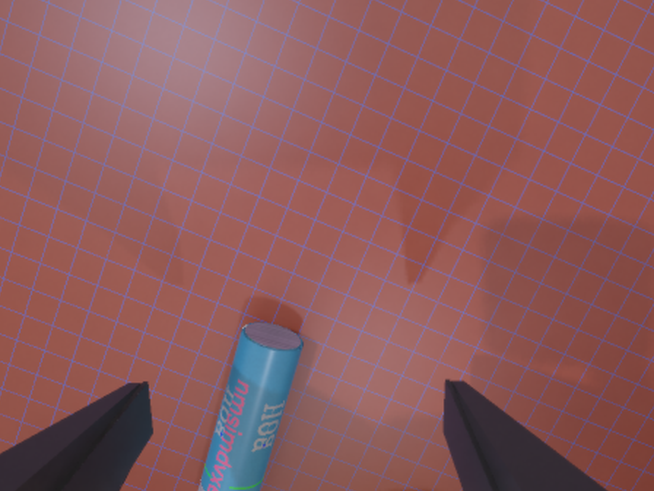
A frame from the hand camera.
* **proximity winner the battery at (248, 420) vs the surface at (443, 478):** The battery at (248, 420)
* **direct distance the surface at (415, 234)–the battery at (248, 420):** 7.1 cm
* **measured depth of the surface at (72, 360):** 15.7 cm
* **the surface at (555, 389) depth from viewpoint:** 15.5 cm
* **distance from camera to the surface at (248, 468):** 14.4 cm
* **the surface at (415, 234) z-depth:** 14.6 cm
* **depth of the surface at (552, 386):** 15.5 cm
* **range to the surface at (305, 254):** 14.9 cm
